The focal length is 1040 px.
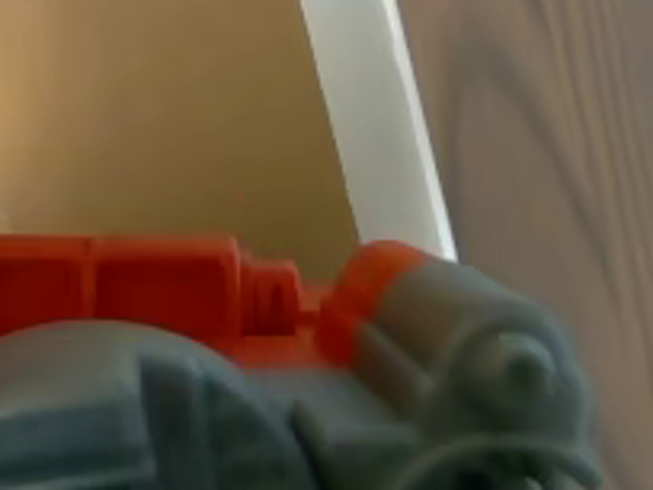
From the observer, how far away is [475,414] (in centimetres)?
6.8

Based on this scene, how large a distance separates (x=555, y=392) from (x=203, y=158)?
0.10 meters

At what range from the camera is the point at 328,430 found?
6.7 cm

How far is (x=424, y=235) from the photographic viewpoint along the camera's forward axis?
0.14 meters

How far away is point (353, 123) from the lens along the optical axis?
13.8 centimetres

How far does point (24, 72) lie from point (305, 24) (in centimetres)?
7.0

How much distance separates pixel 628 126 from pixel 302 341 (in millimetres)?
304

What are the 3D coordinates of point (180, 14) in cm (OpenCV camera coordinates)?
(-2.1, -3.3, 15.2)

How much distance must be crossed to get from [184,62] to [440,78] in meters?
0.16

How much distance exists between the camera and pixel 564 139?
34.2cm

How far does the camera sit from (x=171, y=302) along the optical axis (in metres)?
0.08

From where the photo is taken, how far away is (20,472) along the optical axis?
59mm

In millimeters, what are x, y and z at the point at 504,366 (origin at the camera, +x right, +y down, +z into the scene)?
(11, 8, 68)

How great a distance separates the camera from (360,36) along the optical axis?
136mm

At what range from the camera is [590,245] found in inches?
13.66

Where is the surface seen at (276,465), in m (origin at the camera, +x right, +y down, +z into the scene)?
(-0.003, 0.014, 0.064)

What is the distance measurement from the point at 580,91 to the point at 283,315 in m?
0.28
